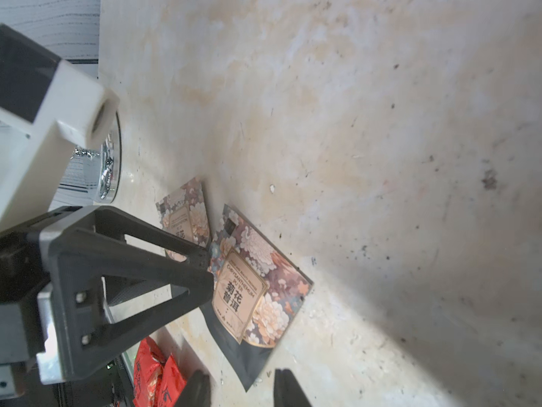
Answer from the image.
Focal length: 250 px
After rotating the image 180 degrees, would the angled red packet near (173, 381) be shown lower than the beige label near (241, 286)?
no
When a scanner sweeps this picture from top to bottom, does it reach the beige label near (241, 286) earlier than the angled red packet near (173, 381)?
yes
